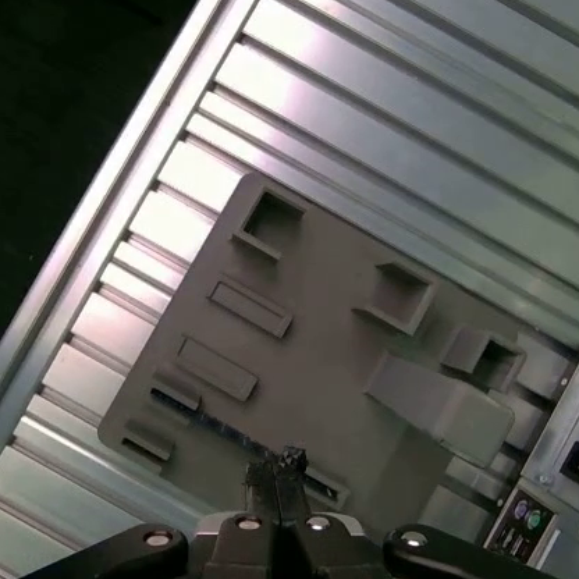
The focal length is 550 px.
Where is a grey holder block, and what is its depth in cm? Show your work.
Pixel: (439, 404)
Opposite edges: (423, 431), (455, 380)
Size in the image = sqrt((455 - 423)**2 + (431 - 380)**2) = 60 px
Physical size ~ 2.6 cm
Depth = focal length * physical size / size in the image = 550 * 2.6 / 60 = 23.8 cm
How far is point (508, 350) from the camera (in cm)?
33.6
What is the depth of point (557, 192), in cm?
38.5
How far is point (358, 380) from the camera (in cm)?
37.0
